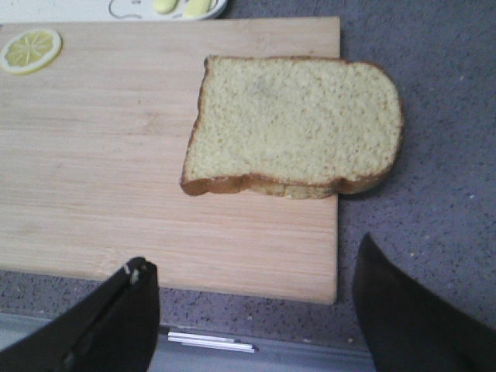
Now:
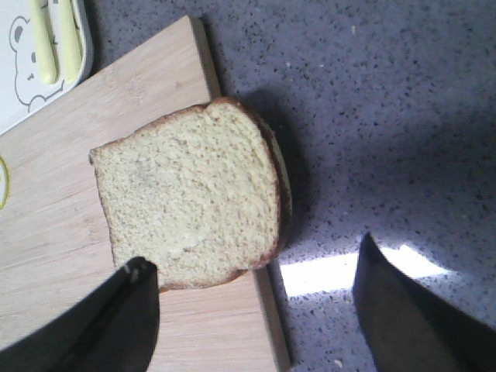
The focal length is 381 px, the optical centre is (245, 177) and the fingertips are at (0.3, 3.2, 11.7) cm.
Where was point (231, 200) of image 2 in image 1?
[353, 127]
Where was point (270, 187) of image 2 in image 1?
[395, 129]
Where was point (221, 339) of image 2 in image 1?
[275, 250]
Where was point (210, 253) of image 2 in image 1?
[316, 159]
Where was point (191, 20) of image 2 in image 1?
[340, 21]
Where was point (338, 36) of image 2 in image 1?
[448, 78]
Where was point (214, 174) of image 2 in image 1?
[342, 106]
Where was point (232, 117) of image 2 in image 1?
[375, 76]
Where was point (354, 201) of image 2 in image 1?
[437, 180]
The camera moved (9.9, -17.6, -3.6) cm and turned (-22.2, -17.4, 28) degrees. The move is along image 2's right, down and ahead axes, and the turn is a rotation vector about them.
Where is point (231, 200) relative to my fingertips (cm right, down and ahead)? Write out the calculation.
Same point in image 1: (353, 127)
Lens distortion: small
Corrected for the turn = (353, 127) rotated by (22.2, 17.4, -28) degrees = (431, -156)
Disparity in y = -156 - 200 = -356 px
Pixels from centre = -156 - 177 = -333 px
Depth = (focal length × move down - pixels from centre × move ahead) / disparity = (381 × (-17.6) - (-333) × (-3.6)) / (-356) = (-6705.6 - 1198.8) / (-356) = -7904.4 / (-356) = 22.2 cm
Right of the camera = (x - centre x) × depth / focal length = (231 - 245) × 22.2 / 381 = -0.8 cm
Down from the camera = (y - centre y) × depth / focal length = (200 - 177) × 22.2 / 381 = 1.3 cm
From the fingertips = (right, down, depth) - fingertips = (-0.8, 1.3, 22.2) - (0.3, 3.2, 11.7) = (-1.1, -1.9, 10.5) cm
Would the fingertips close on that exact spot? no
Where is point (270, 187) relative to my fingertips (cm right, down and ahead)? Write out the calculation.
Same point in image 1: (395, 129)
Lens distortion: small
Corrected for the turn = (395, 129) rotated by (22.2, 17.4, -28) degrees = (493, -196)
Disparity in y = -196 - 187 = -383 px
Pixels from centre = -196 - 177 = -373 px
Depth = (focal length × move down - pixels from centre × move ahead) / disparity = (381 × (-17.6) - (-373) × (-3.6)) / (-383) = (-6705.6 - 1342.8) / (-383) = -8048.4 / (-383) = 21.0 cm
Right of the camera = (x - centre x) × depth / focal length = (270 - 245) × 21.0 / 381 = 1.4 cm
Down from the camera = (y - centre y) × depth / focal length = (187 - 177) × 21.0 / 381 = 0.6 cm
From the fingertips = (right, down, depth) - fingertips = (1.4, 0.6, 21.0) - (0.3, 3.2, 11.7) = (1.1, -2.6, 9.3) cm
Would the fingertips close on that exact spot? no
